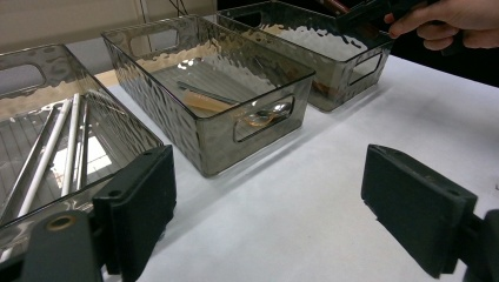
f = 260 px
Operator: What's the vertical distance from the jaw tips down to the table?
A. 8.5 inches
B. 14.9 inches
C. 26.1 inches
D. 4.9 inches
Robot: D
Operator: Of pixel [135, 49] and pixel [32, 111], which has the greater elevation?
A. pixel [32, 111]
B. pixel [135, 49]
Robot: B
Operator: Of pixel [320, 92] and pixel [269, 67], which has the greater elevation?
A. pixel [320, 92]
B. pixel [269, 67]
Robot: B
